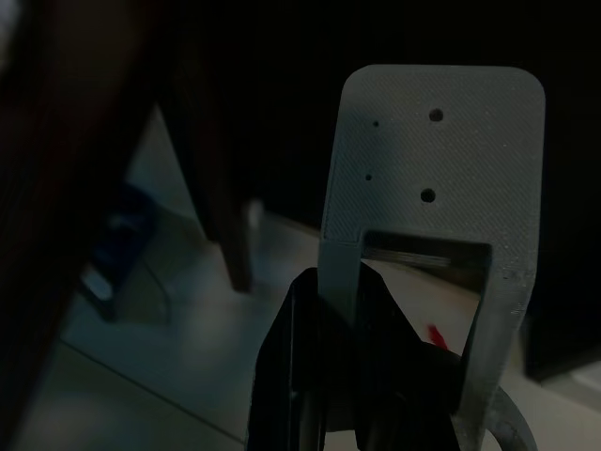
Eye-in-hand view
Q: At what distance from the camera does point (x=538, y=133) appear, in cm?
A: about 8.1 cm
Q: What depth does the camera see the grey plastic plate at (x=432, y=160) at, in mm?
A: about 84 mm
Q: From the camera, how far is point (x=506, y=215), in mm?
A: about 78 mm
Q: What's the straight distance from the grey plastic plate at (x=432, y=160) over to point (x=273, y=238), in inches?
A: about 32.4 in
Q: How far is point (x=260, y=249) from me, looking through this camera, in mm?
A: about 935 mm
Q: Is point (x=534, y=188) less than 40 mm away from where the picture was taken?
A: no
